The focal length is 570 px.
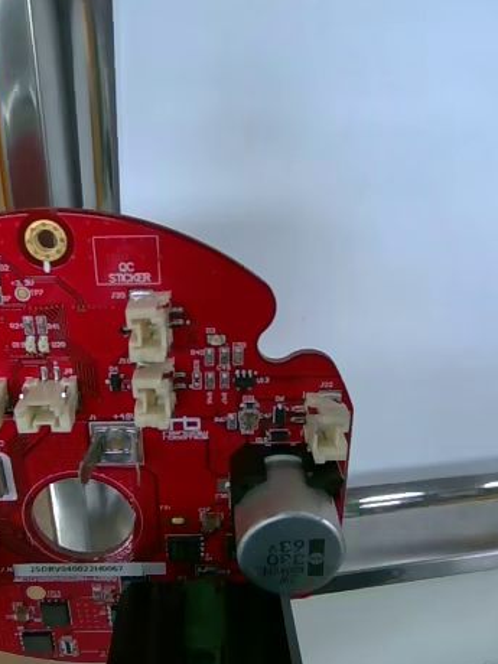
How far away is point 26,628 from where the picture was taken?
11.0cm

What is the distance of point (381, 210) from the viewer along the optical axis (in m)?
0.190

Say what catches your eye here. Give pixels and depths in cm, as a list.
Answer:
- round red circuit board [91, 416]: 9.6 cm

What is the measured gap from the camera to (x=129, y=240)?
85 mm

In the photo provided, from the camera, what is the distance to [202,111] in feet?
0.535

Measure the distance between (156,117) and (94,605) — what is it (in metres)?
0.126

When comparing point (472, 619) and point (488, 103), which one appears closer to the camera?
point (488, 103)

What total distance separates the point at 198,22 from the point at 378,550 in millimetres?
197

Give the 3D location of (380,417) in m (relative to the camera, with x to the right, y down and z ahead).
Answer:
(0.051, 0.034, 0.228)

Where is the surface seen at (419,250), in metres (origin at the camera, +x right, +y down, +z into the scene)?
(0.058, -0.028, 0.200)

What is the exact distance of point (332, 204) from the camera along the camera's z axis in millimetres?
185

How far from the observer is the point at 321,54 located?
16.5cm

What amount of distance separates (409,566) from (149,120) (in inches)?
7.46

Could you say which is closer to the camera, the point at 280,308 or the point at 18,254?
the point at 18,254

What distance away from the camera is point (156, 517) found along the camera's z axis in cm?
10.3

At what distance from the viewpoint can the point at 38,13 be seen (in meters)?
0.125

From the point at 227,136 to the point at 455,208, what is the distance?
0.272 ft

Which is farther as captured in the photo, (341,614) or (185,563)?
(341,614)
